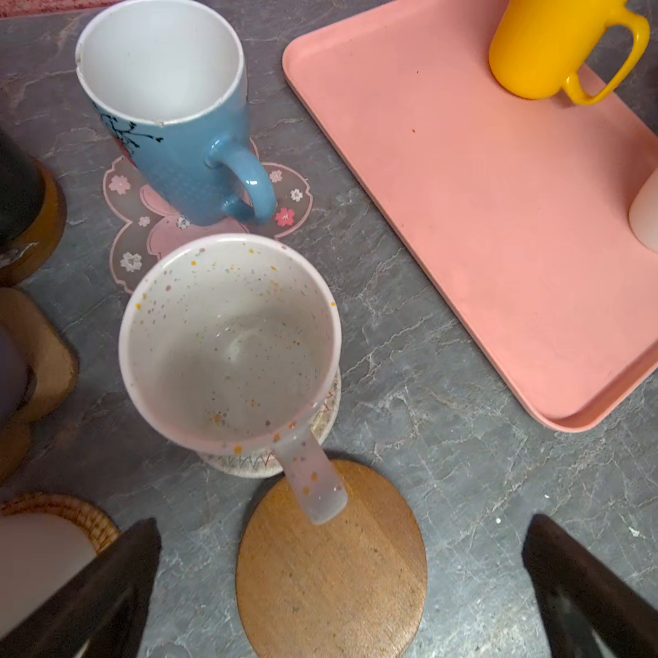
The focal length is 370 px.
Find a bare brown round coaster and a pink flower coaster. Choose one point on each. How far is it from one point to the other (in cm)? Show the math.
Bare brown round coaster: pixel (331, 575), depth ≈ 21.0 cm
Pink flower coaster: pixel (137, 228), depth ≈ 27.1 cm
Gap across the image ≈ 24.4 cm
Depth gap = 27.1 − 21.0 = 6.1 cm
Straight-line distance = √(gap across the image² + depth gap²) = √(24.4² + 6.1²) = 25.2 cm
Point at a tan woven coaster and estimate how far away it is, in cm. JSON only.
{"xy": [69, 506], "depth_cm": 21.2}
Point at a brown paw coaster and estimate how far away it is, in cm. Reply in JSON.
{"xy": [47, 353], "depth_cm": 23.4}
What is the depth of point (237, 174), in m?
0.191
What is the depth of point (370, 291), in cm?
27.9
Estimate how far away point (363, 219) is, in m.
0.298
